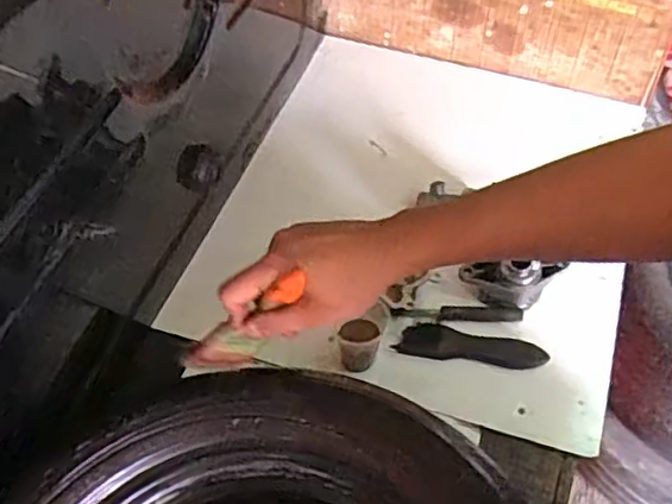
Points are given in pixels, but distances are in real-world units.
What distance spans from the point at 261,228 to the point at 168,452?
1.748ft

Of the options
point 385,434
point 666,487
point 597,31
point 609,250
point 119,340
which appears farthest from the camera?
point 666,487

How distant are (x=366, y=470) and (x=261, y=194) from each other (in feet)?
1.87

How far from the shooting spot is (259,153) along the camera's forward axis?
1.10 m

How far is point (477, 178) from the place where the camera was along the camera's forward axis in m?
1.06

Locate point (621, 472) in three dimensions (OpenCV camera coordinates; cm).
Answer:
(53.5, 41.4, 130.0)

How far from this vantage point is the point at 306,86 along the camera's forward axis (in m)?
1.15

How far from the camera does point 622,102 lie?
113.1 cm

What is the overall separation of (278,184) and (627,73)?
1.886 ft

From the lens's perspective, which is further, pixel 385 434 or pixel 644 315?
pixel 644 315

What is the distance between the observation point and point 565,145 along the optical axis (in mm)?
1110

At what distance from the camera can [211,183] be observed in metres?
0.92

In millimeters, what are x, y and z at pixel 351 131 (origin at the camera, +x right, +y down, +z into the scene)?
(24, -186, 1102)

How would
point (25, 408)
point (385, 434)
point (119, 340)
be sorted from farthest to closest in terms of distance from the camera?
point (119, 340) → point (25, 408) → point (385, 434)

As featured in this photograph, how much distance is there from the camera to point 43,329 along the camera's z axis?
32.41 inches

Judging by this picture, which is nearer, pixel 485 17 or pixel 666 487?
pixel 485 17

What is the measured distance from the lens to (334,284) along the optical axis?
1.758ft

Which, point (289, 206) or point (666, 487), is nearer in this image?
point (289, 206)

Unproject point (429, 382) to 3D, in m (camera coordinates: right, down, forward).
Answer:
(0.114, 0.158, 0.856)

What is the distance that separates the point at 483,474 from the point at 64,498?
0.36 meters

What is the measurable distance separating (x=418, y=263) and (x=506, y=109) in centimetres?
70.2

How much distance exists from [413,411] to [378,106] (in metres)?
0.60

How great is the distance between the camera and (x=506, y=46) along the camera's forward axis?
1148 millimetres
